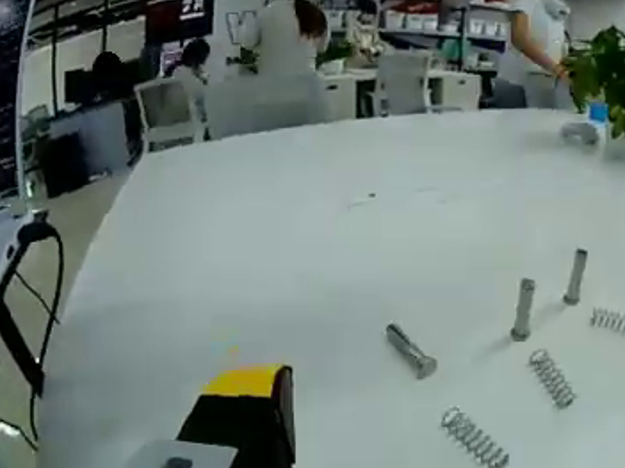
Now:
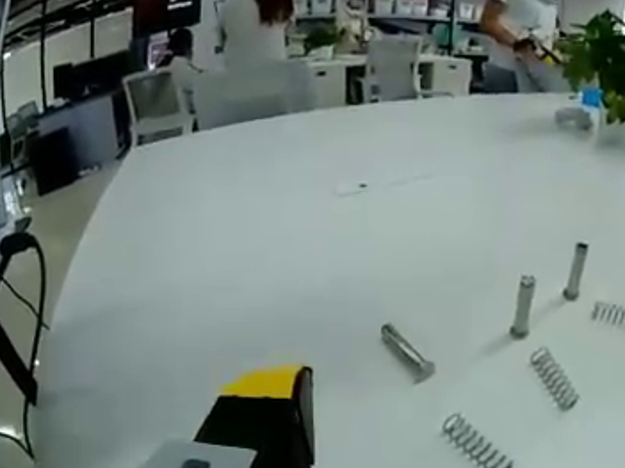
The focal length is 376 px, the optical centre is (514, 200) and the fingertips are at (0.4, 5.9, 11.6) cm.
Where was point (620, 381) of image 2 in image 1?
[618, 383]
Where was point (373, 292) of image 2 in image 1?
[376, 295]
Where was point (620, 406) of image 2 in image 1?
[617, 407]
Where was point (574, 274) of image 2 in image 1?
[574, 280]
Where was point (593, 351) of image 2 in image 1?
[592, 354]
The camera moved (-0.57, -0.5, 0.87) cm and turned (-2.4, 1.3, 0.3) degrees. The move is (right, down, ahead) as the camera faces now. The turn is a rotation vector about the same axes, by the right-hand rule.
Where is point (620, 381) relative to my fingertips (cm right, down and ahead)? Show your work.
Same point in image 1: (618, 383)
Lens distortion: too large to triangulate
Depth ≈ 26.3 cm
Right of the camera ≈ 8.3 cm
Down from the camera ≈ 14.3 cm
Offset = (right, down, depth) − fingertips = (8.3, 14.3, 26.3) − (0.4, 5.9, 11.6) = (7.9, 8.4, 14.7) cm
Would the fingertips close on that exact spot? no
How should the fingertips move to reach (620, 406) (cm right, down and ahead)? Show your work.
Same point in image 1: (617, 407)
Lens distortion: too large to triangulate
Depth ≈ 24.0 cm
Right of the camera ≈ 7.8 cm
Down from the camera ≈ 15.3 cm
Offset = (right, down, depth) − fingertips = (7.8, 15.3, 24.0) − (0.4, 5.9, 11.6) = (7.4, 9.4, 12.4) cm
Would the fingertips close on that exact spot? no
